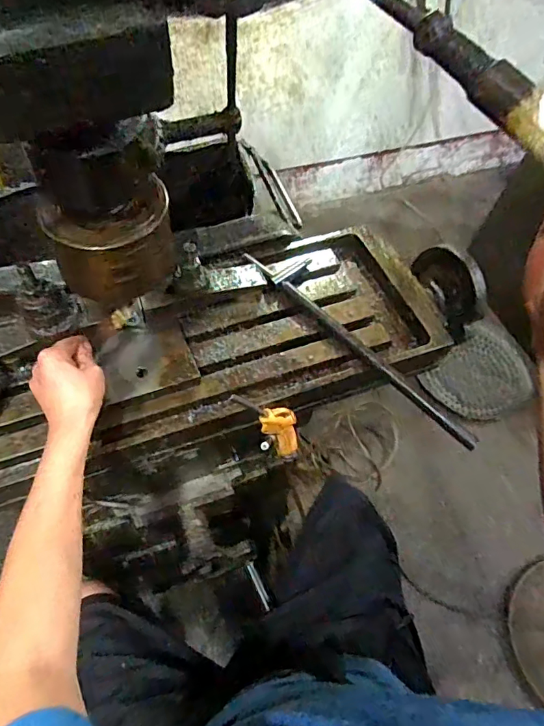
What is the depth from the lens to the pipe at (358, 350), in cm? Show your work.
Edge pixels: (249, 254), (473, 450)
Physical size across the view ≈ 37.7 cm
Size in pixels = √((473 - 249)² + (450 - 254)²) = 298 px
Focal length ≈ 470 px
Depth = focal length × physical size / size in pixels = 470 × 37.7 / 298 = 59.5 cm
